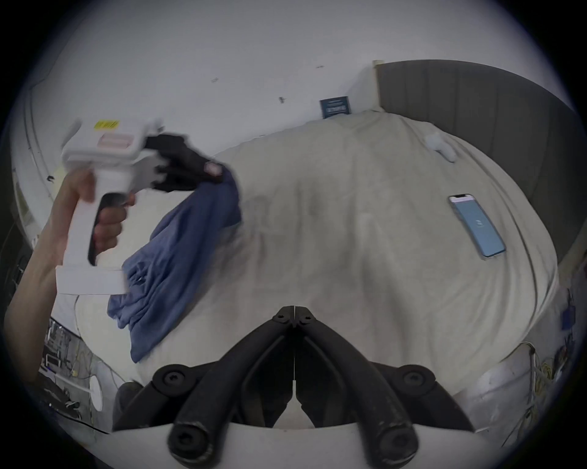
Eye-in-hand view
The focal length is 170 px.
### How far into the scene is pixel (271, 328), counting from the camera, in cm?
Roughly 8.1 cm from the viewpoint.

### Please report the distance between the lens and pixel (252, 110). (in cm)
Estimated at 86.5 cm.

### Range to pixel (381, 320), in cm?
Maybe 17.1 cm.

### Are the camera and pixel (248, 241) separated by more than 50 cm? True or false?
false

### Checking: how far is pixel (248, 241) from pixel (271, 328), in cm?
~24.6 cm

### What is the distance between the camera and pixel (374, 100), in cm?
It's 80.2 cm away.

